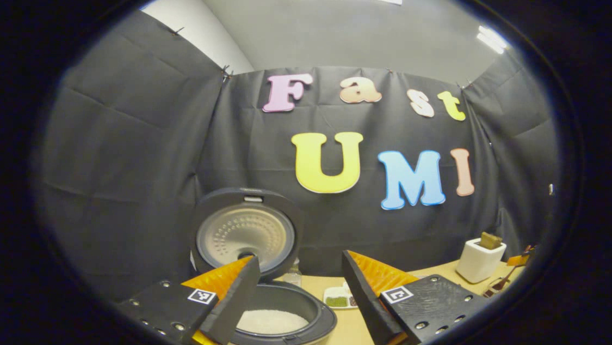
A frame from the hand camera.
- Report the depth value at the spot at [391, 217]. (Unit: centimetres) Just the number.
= 76.4
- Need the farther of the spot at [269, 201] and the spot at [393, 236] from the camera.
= spot at [393, 236]
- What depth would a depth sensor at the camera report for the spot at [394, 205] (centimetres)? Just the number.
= 77.3
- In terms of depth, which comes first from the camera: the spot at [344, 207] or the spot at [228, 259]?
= spot at [228, 259]
